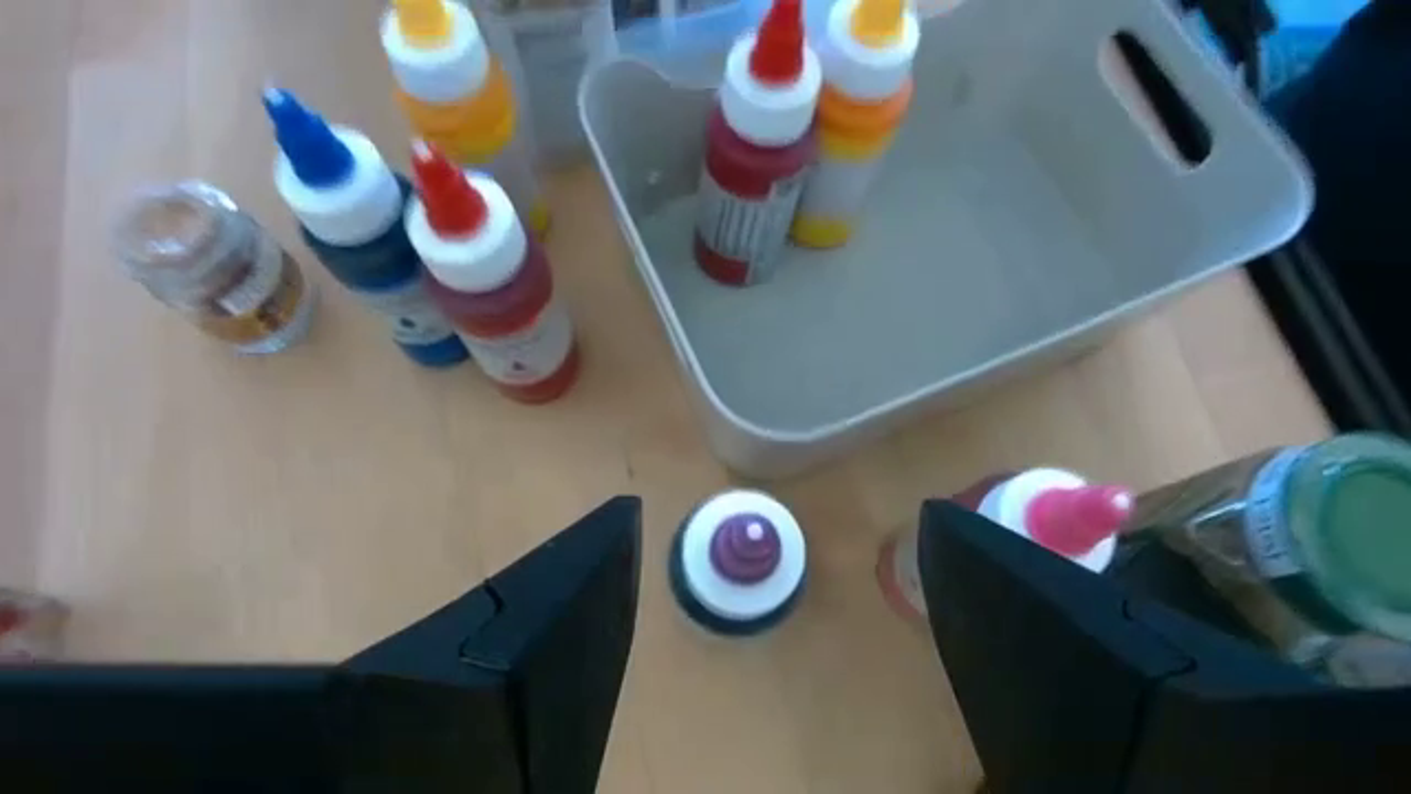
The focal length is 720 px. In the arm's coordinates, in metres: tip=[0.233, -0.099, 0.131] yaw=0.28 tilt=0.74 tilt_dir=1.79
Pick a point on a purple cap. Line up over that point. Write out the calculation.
Purple cap: pixel (741, 559)
Spot straight below the gripper: (751, 572)
Error right in the image ≈ -0.002 m
Error up in the image ≈ 0.003 m
Image right, in the arm's axes = (cos(yaw), sin(yaw)) = (cos(0.28), sin(0.28)) = (0.961, 0.276)
Image up, in the arm's axes = (-sin(yaw), cos(yaw)) = (-0.276, 0.961)
Move = error right × image right + error up × image up = -0.002 × (0.961, 0.276) + 0.003 × (-0.276, 0.961) = (-0.003, 0.002) m
New position = tip + move = (0.233, -0.099) + (-0.003, 0.002) = (0.230, -0.097) m
Distance to move = √((-0.003)² + 0.002²) = 0.004 m
Already lined up (within 0.02 m)? 0.004 < 0.02, so yes
